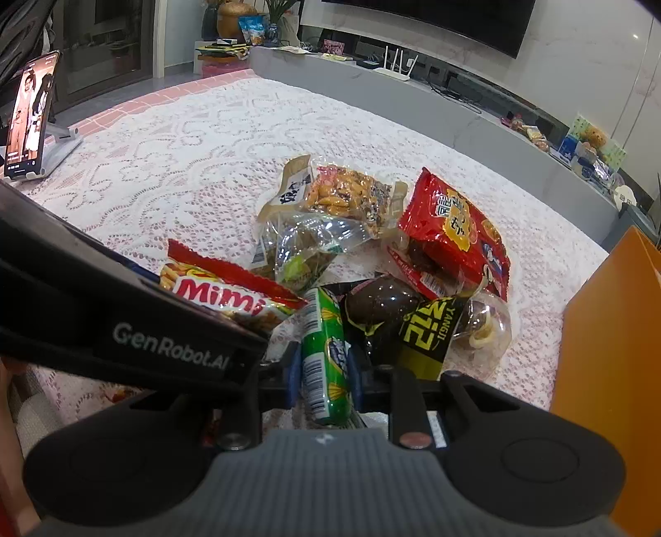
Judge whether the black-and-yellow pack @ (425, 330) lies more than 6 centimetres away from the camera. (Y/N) Y
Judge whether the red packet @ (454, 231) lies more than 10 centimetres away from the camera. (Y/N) Y
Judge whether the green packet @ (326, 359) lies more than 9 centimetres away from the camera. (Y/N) Y
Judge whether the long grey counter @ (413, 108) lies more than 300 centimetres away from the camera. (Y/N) N
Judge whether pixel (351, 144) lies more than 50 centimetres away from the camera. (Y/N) N
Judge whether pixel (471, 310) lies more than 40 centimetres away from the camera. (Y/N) N
